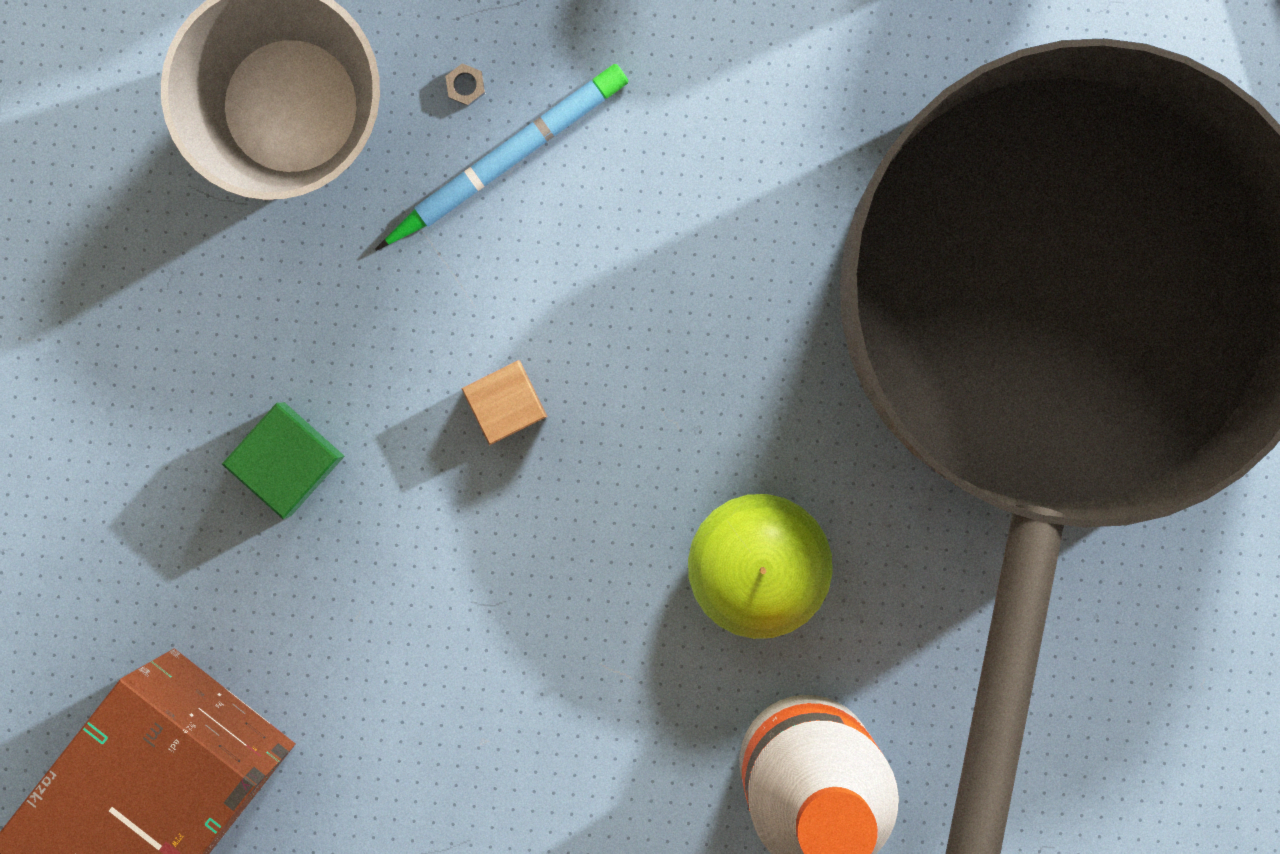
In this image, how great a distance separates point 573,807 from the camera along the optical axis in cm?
147.9

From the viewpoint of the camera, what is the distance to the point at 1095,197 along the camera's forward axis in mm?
1471

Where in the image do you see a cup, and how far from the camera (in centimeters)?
[270,94], 147.1 centimeters

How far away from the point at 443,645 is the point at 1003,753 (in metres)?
0.27

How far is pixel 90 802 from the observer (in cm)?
132.3

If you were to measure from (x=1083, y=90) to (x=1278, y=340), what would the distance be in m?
0.14

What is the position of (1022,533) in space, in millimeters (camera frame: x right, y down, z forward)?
(157, 44, 1363)

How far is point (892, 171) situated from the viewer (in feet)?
4.83

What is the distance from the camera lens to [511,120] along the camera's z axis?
58.06 inches

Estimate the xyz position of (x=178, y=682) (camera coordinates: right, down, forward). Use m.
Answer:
(-0.195, 0.108, 1.407)

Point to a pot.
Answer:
(1069, 321)

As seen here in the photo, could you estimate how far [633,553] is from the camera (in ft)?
4.85

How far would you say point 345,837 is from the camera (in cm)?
147.9

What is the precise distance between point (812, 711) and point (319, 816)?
0.769 ft

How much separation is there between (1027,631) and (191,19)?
429mm

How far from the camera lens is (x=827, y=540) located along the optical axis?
144.4 cm
